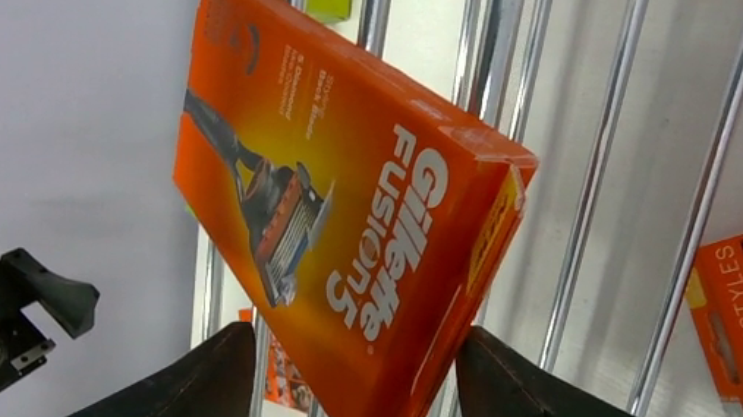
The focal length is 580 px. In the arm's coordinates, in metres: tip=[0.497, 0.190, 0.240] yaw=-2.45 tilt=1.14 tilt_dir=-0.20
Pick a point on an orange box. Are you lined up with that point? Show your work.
Orange box: at (356, 201)
Where the gripper would land, going straight down: (391, 315)
Offset right in the picture: about -0.016 m
Offset up in the picture: about 0.031 m
Picture right, in the arm's axes = (cos(yaw), sin(yaw)) = (cos(-2.45), sin(-2.45)) = (-0.770, -0.638)
Picture up, in the arm's axes = (-sin(yaw), cos(yaw)) = (0.638, -0.770)
Move = offset right * picture right + offset up * picture up = -0.016 * (-0.770, -0.638) + 0.031 * (0.638, -0.770) = (0.032, -0.014) m
Target = tip + move = (0.497, 0.190) + (0.032, -0.014) = (0.529, 0.176) m
Distance to move = sqrt(0.032^2 + (-0.014)^2) = 0.035 m
Lined up (within 0.02 m)? 0.035 >= 0.02, so no
